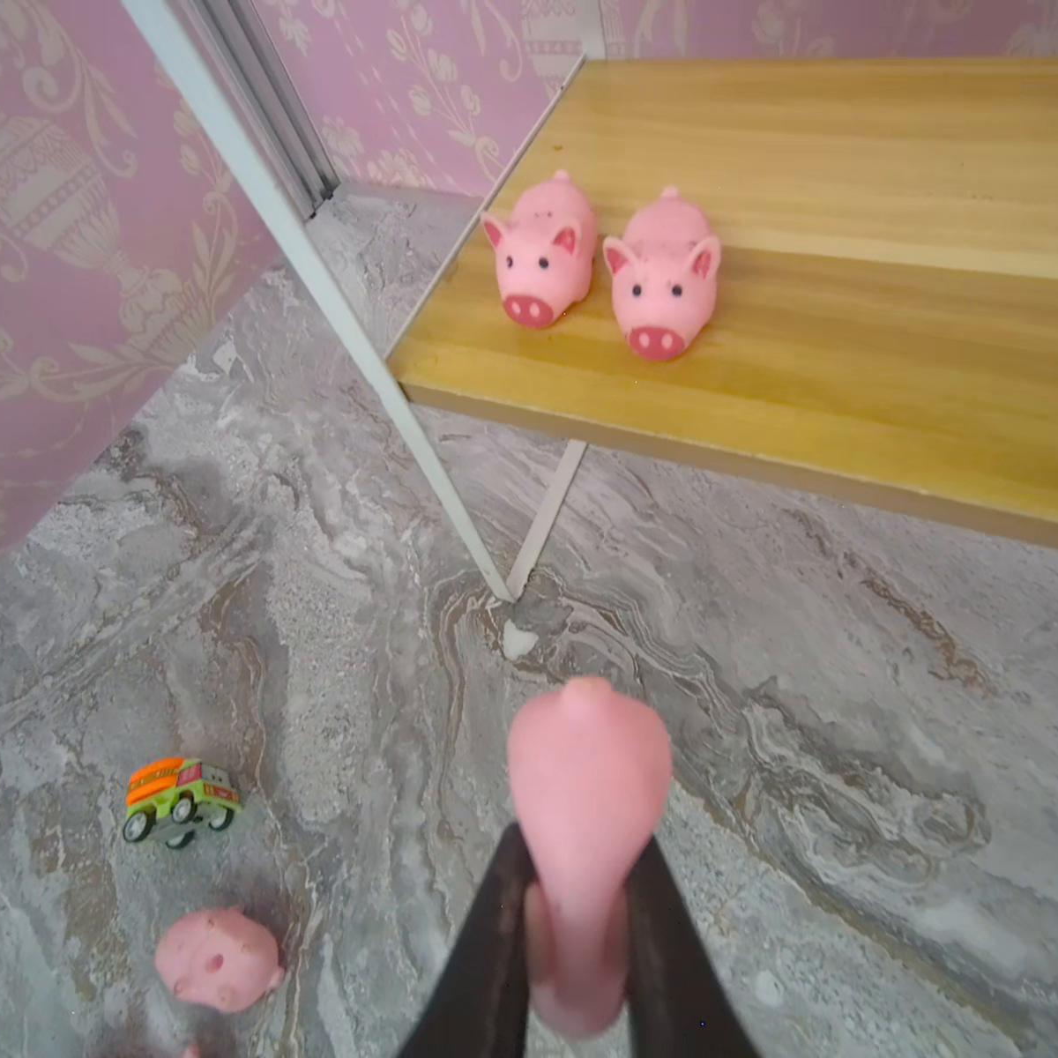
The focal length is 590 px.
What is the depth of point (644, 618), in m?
0.318
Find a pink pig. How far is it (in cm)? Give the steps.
Position in the image: (219, 953)
Edge pixels: (186, 915), (251, 1004)
Span in pixels = √((251 - 186)² + (1004 - 915)²) = 110 px
True span ≈ 4.5 cm
Depth = focal length × true span / span in pixels = 590 × 4.5 / 110 = 24.1 cm
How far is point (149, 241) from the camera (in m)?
0.523
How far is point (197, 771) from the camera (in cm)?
29.3
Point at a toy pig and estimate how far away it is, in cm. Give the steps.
Position in the image: (547, 236)
Edge pixels: (530, 187), (561, 314)
Span in pixels = √((561 - 530)² + (314 - 187)²) = 131 px
True span ≈ 4.1 cm
Depth = focal length × true span / span in pixels = 590 × 4.1 / 131 = 18.5 cm
